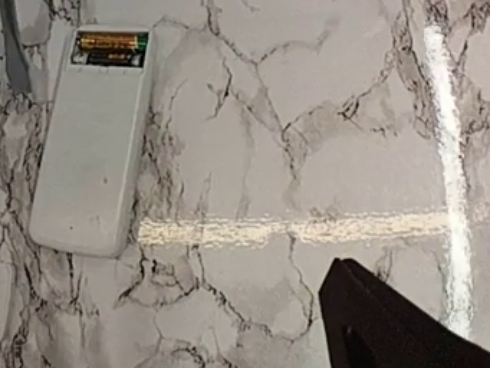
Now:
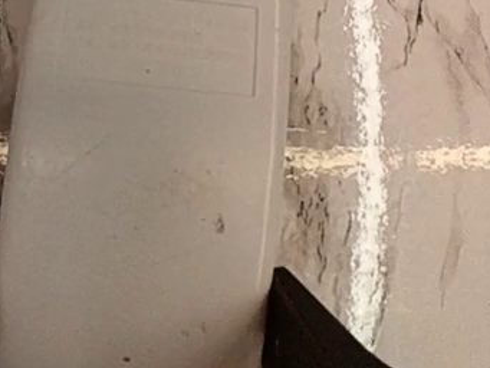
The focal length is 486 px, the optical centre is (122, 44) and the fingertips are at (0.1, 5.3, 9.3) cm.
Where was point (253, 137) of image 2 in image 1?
[120, 145]
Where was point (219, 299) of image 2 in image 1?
[106, 203]
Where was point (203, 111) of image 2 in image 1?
[103, 137]
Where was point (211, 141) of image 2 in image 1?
[106, 152]
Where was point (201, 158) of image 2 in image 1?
[102, 157]
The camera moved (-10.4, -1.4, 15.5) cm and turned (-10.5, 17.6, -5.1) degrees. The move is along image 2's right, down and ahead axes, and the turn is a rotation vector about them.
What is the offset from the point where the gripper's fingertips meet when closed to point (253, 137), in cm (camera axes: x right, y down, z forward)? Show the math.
Same point in image 1: (120, 145)
Lens distortion: small
With the camera's turn undone = (120, 145) rotated by (10.5, -17.6, 5.1) degrees = (-38, 49)
Shift in x = -38 - 253 = -291 px
Pixels from centre = -38 - 122 = -160 px
Depth = (focal length · move right - pixels from centre · move ahead) / shift = (486 · (-10.4) - (-160) · 15.5) / (-291) = (-5054.4 - (-2480)) / (-291) = -2574.4 / (-291) = 8.8 cm
Right of the camera = (x - centre x) · depth / focal length = (253 - 122) · 8.8 / 486 = 2.4 cm
Down from the camera = (y - centre y) · depth / focal length = (137 - 44) · 8.8 / 486 = 1.7 cm
From the fingertips = (right, down, depth) - fingertips = (2.4, 1.7, 8.8) - (0.1, 5.3, 9.3) = (2.3, -3.6, -0.5) cm
Between the fingers? no
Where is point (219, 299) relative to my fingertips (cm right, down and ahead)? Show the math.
Same point in image 1: (106, 203)
Lens distortion: significant, but it mostly cancels in the depth
With the camera's turn undone = (106, 203) rotated by (10.5, -17.6, 5.1) degrees = (-57, 106)
Shift in x = -57 - 219 = -276 px
Pixels from centre = -57 - 122 = -179 px
Depth = (focal length · move right - pixels from centre · move ahead) / shift = (486 · (-10.4) - (-179) · 15.5) / (-276) = (-5054.4 - (-2774.5)) / (-276) = -2279.9 / (-276) = 8.3 cm
Right of the camera ≈ 1.8 cm
Down from the camera ≈ 4.8 cm
From the fingertips = (right, down, depth) - fingertips = (1.8, 4.8, 8.3) - (0.1, 5.3, 9.3) = (1.7, -0.5, -1.0) cm
Between the fingers? yes
